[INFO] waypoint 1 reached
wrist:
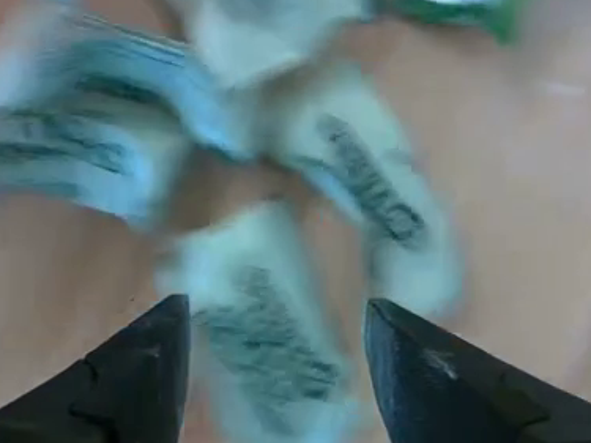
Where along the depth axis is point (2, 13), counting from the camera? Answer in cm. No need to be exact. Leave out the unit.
10
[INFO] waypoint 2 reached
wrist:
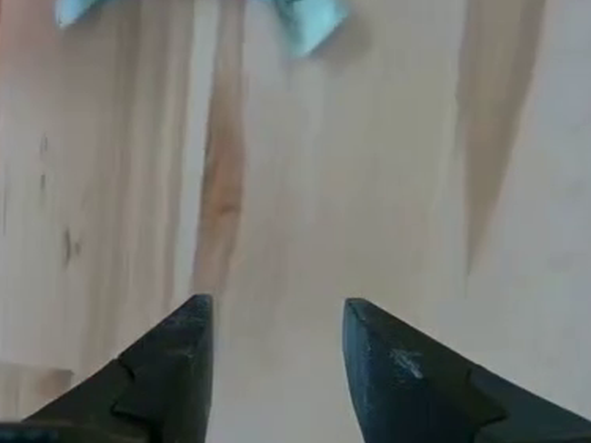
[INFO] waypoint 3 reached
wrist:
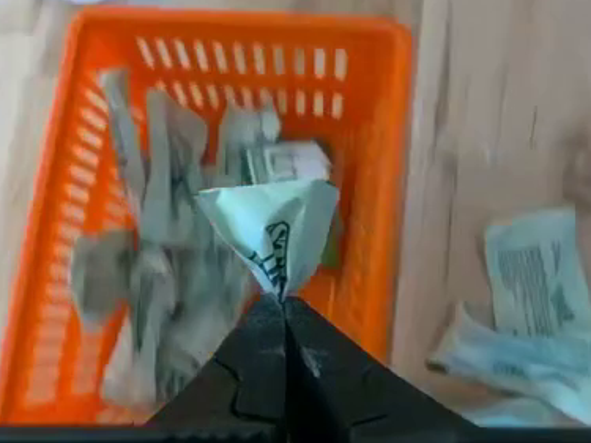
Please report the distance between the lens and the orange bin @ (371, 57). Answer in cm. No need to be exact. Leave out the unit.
17
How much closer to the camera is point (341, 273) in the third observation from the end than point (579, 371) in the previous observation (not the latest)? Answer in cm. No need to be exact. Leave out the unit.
8
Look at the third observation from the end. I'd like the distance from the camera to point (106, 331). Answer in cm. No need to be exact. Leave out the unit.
11
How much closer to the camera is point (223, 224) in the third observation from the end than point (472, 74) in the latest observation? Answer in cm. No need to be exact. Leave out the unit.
10
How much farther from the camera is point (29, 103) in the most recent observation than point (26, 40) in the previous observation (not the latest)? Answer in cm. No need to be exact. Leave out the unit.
3
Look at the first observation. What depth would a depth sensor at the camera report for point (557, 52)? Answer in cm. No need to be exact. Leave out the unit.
13
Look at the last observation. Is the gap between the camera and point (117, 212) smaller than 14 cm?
no
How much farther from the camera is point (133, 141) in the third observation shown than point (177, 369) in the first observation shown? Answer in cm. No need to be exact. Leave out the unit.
9
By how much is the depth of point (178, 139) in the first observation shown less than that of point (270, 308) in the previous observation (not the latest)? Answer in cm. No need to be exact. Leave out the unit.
9
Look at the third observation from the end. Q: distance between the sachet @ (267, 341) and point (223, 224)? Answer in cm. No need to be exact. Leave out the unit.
3
